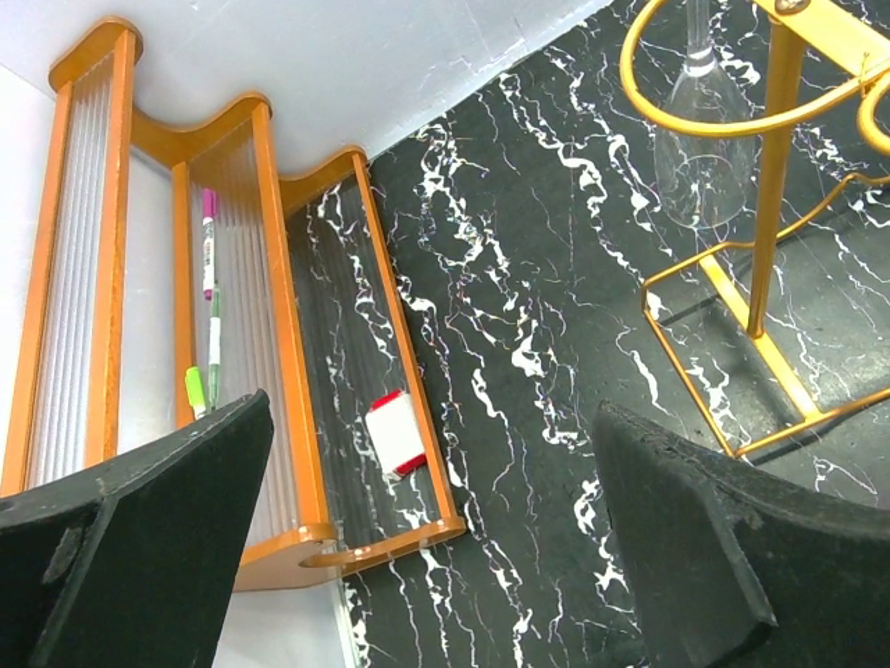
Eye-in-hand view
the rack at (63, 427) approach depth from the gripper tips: 98 millimeters
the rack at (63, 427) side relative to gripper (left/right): Left
